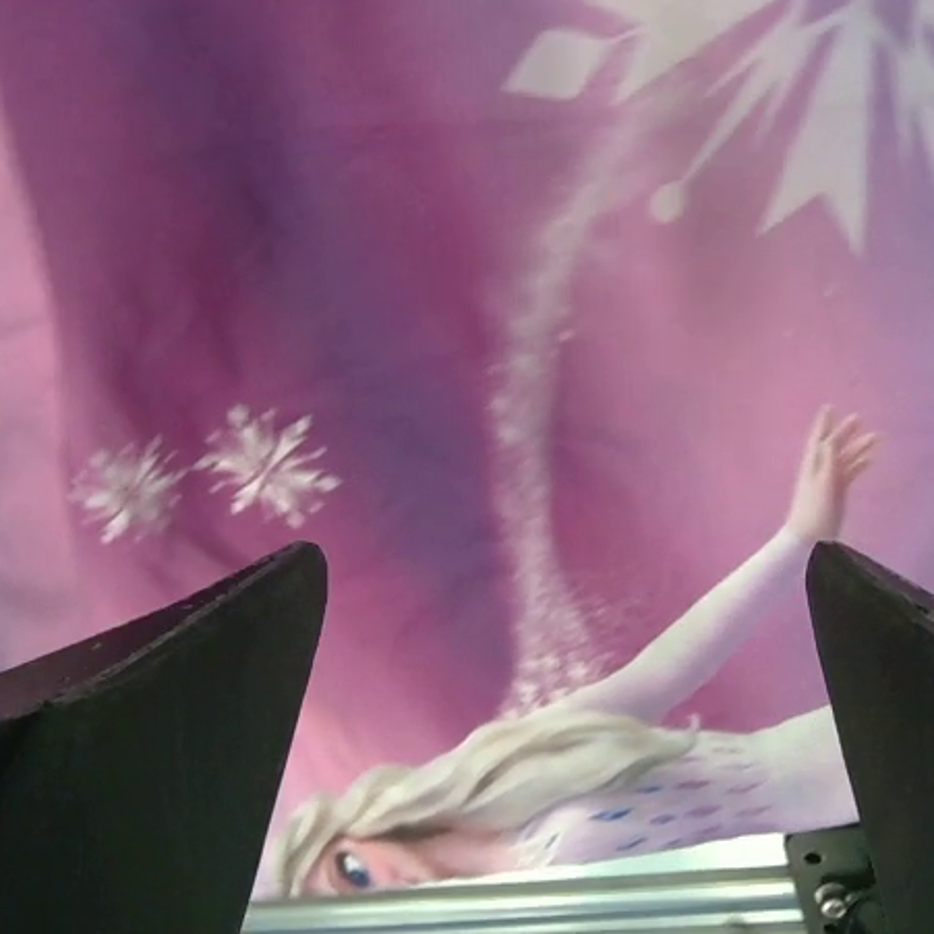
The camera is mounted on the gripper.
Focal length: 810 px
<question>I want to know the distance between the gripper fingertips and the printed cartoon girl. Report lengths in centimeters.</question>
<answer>about 19.8 cm</answer>
